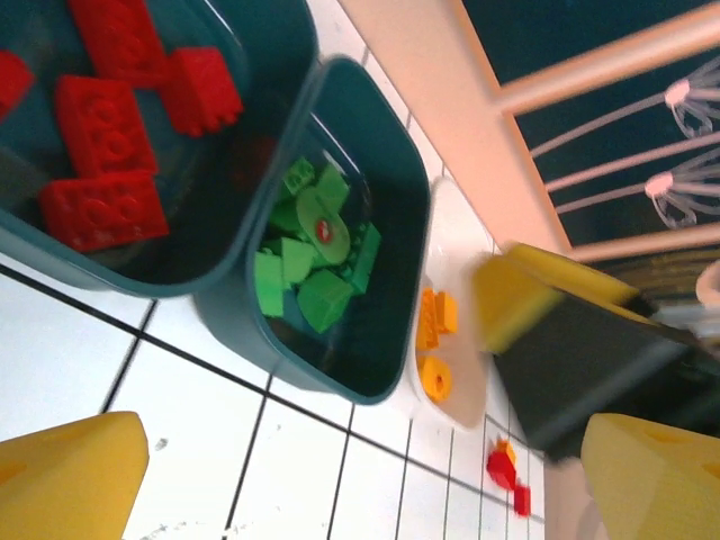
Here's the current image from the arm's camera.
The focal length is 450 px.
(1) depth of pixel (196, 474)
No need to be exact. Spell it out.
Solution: twenty-six centimetres
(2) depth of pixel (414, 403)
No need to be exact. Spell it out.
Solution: thirty-eight centimetres
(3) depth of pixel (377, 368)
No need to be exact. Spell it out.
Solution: thirty-four centimetres
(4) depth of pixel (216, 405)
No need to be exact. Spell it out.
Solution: twenty-seven centimetres
